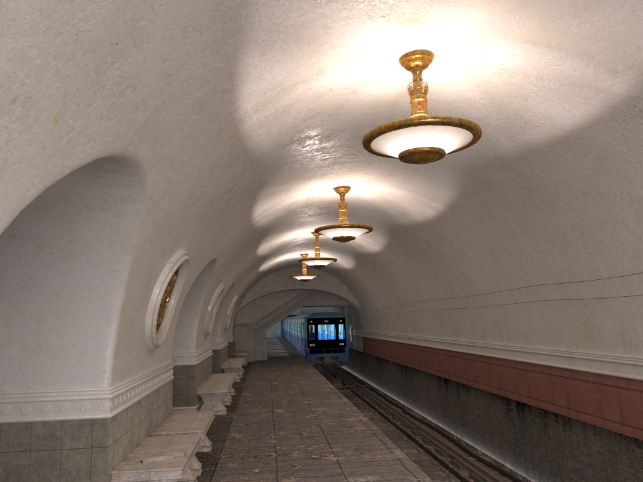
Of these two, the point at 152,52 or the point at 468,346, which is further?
the point at 468,346

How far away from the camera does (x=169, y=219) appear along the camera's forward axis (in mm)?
5367

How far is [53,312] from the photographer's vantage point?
4855 millimetres

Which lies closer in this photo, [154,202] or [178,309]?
[154,202]

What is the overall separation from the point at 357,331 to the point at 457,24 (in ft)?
72.4

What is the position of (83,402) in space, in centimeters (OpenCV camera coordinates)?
(-206, 140, 483)

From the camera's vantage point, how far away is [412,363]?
16.2 metres

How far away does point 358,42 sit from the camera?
4445 mm

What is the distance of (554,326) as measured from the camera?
8123mm

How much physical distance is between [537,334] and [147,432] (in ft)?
19.2

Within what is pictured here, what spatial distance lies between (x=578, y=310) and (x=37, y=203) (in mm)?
6541

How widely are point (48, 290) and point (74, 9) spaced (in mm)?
3245

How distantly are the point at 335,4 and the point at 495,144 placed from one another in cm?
337

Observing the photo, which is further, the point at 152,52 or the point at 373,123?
the point at 373,123

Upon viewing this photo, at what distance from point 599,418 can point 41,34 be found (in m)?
7.46

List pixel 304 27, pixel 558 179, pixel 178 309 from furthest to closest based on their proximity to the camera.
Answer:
1. pixel 178 309
2. pixel 558 179
3. pixel 304 27

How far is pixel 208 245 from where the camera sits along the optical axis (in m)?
8.08

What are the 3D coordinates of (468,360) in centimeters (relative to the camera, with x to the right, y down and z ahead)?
(309, 251, 1168)

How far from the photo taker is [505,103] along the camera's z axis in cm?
554

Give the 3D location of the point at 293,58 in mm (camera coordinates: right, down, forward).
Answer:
(-214, -1402, 4266)

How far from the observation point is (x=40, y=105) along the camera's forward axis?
2367mm

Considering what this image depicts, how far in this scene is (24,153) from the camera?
2442mm

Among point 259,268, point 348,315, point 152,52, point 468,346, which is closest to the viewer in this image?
point 152,52
